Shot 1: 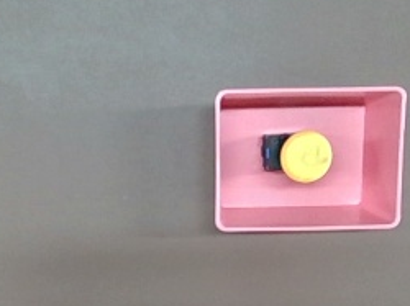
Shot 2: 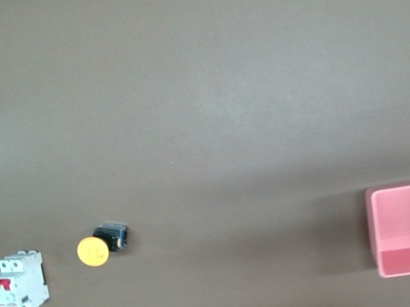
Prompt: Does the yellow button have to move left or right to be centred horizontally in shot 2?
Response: right

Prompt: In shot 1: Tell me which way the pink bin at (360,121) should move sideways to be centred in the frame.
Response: left

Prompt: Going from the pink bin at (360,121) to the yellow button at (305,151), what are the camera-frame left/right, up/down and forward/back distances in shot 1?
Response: left by 0.066 meters, down by 0.036 meters and back by 0.073 meters

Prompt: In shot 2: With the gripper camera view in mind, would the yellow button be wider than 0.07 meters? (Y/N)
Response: N

